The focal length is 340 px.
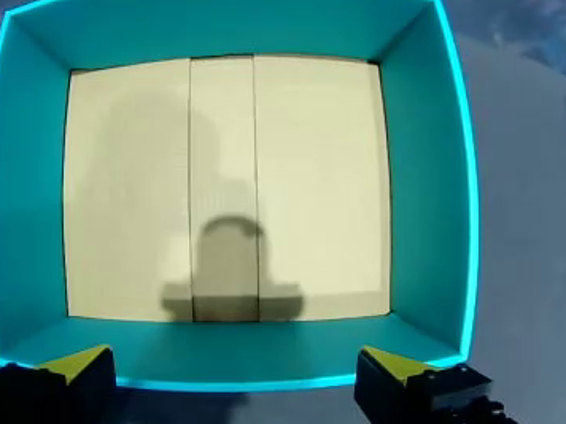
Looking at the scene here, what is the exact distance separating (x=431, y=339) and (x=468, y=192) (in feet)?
0.42

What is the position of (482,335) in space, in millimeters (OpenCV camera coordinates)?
(270, 158, 369)

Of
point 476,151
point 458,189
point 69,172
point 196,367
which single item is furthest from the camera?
point 476,151

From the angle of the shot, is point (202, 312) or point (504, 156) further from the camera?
point (504, 156)

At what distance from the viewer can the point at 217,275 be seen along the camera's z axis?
325 mm

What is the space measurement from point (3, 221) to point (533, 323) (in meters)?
0.65

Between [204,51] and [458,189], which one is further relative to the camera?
[204,51]

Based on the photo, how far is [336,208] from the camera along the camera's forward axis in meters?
0.34

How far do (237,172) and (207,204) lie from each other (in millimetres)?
43

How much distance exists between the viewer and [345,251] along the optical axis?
343 mm

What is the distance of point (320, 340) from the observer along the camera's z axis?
27.2 cm

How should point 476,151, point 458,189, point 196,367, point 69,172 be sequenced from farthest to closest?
point 476,151 → point 69,172 → point 458,189 → point 196,367

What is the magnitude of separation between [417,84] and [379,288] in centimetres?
21.1

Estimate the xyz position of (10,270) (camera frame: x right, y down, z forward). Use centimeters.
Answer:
(-22.2, 4.5, 20.6)

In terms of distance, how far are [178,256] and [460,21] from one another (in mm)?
492

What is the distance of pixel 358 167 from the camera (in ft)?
1.14

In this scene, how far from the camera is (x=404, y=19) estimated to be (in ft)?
0.87

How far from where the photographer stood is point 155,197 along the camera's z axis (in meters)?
0.32

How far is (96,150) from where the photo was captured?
0.31 m

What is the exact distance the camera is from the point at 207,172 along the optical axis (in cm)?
32.7

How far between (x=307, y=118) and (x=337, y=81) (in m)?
0.06

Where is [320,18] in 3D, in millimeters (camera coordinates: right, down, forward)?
(38, -178, 271)

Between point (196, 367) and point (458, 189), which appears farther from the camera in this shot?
point (458, 189)
